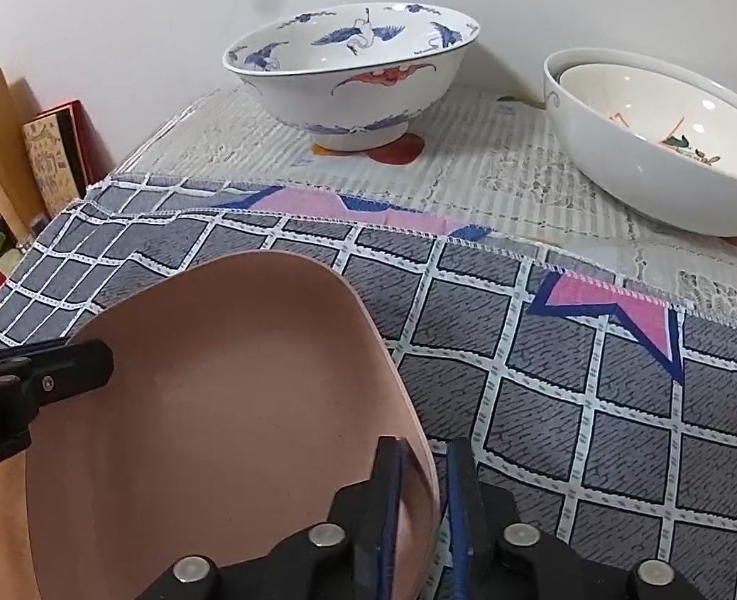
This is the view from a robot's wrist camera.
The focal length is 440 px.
**Work out which of point (x=657, y=388) and point (x=463, y=547) is closer to the camera. Tell me briefly.**
That's point (x=463, y=547).

**How far is point (x=171, y=98) beyond point (x=382, y=150) as seen from the camera? In mm, please. Tell me briefly.**
Around 180 millimetres, I think.

**how far is point (x=715, y=579) from point (x=657, y=388) in real life
In mm, please. Tell me briefly.**
I get 89 millimetres.

**Estimate depth: point (x=715, y=579). In mm, please. Tell me briefly.**
Around 101 millimetres.

**Quick one: depth of point (x=630, y=23)? In mm, please. Tell me briefly.**
Maybe 263 millimetres.

**Find the real distance, not the image one, between point (x=171, y=98) and point (x=630, y=23). In mm, please. Tell me briefly.**
514 millimetres or so.

**How much distance lies between point (x=642, y=427) and point (x=463, y=547), point to point? In mm, please. Tell me briefly.**
Around 123 millimetres.

